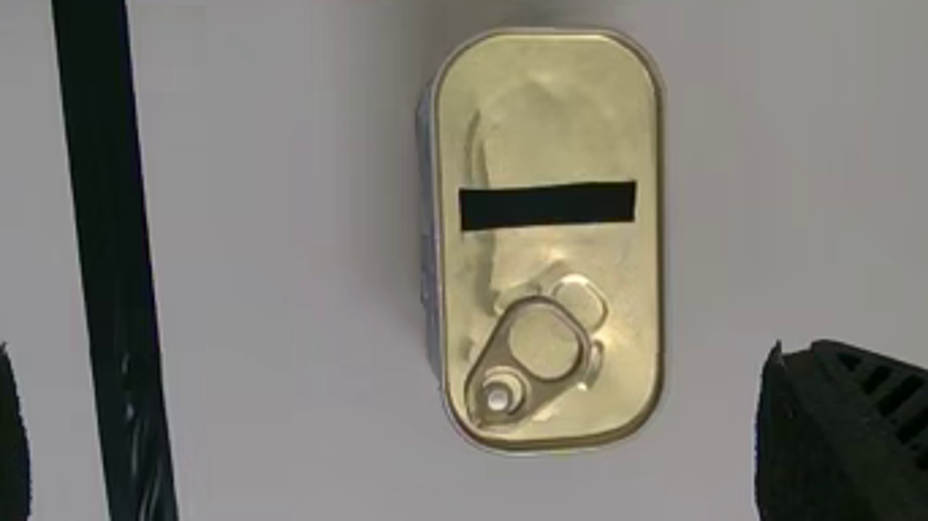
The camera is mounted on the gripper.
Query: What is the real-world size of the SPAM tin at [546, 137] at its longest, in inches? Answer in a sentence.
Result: In the real world, the longest dimension of the SPAM tin at [546, 137] is about 3.9 in.
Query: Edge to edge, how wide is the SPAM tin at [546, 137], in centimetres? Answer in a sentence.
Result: The real width of the SPAM tin at [546, 137] is roughly 5.8 cm.
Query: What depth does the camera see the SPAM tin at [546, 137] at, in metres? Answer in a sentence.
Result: The camera sees the SPAM tin at [546, 137] at a depth of 0.253 m.
